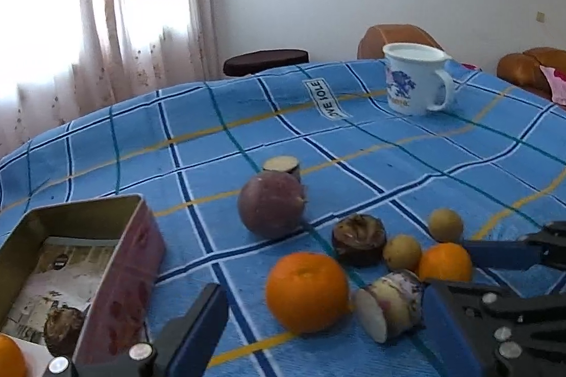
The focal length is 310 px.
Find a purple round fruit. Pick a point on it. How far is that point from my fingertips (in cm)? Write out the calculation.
Where the fingertips would meet: at (323, 287), depth ≈ 13.1 cm
Purple round fruit: at (272, 204), depth ≈ 20.9 cm
Ahead = object depth − fingertip depth = 20.9 − 13.1 = 7.8 cm
Right of the fingertips ≈ -3.5 cm
Down from the fingertips ≈ -3.6 cm
Straight-line distance = √(ahead² + right² + down²) = √(7.8² + (-3.5)² + (-3.6)²) = 9.3 cm
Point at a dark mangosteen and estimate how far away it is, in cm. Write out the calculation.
Pixel: (359, 239)
Edges: (331, 240), (386, 240)
Size in pixels = 386 − 331 = 55 px
Real size ≈ 3.7 cm
Distance from the camera = focal length × real size / size in pixels = 310 × 3.7 / 55 = 20.9 cm
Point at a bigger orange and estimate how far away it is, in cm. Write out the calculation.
Pixel: (306, 292)
Edges: (265, 299), (348, 286)
Size in pixels = √((348 − 265)² + (299 − 286)²) = 84 px
Real size ≈ 4.5 cm
Distance from the camera = focal length × real size / size in pixels = 310 × 4.5 / 84 = 16.6 cm
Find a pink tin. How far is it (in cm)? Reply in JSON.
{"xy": [78, 281], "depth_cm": 18.8}
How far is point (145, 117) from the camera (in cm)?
37.3
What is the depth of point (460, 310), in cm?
9.1
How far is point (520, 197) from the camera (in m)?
0.26
